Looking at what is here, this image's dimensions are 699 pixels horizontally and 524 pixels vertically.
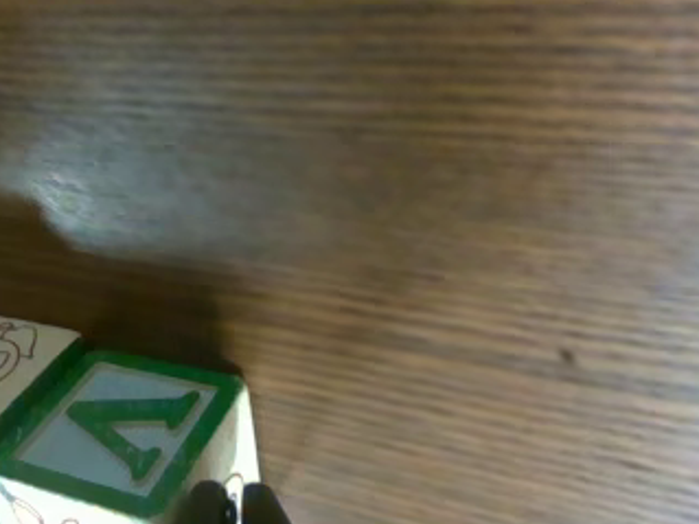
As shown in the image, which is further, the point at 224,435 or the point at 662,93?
the point at 224,435

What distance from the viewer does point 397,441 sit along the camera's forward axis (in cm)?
10.8

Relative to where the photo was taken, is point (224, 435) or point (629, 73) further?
point (224, 435)

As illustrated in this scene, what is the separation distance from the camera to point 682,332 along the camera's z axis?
8.8cm

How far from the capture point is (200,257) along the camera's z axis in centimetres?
10.1

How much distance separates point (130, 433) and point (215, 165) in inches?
1.56

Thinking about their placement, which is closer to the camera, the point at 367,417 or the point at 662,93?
the point at 662,93

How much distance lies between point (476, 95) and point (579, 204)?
0.66 inches

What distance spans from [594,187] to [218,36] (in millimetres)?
46

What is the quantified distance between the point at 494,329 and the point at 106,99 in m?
0.06

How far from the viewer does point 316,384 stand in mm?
107

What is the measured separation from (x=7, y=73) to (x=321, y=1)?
4.8 centimetres

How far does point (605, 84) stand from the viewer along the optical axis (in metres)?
0.08

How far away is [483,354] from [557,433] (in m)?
0.01

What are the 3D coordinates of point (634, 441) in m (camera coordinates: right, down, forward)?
(0.035, 0.023, 0.097)

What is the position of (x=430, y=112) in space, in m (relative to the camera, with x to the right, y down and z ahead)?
(0.009, -0.017, 0.082)

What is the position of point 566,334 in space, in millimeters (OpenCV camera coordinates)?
(26, 9, 91)

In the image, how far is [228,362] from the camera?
0.359ft

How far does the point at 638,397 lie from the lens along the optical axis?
93 mm

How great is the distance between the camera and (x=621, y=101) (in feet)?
0.25

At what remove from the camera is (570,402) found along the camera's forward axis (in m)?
0.10
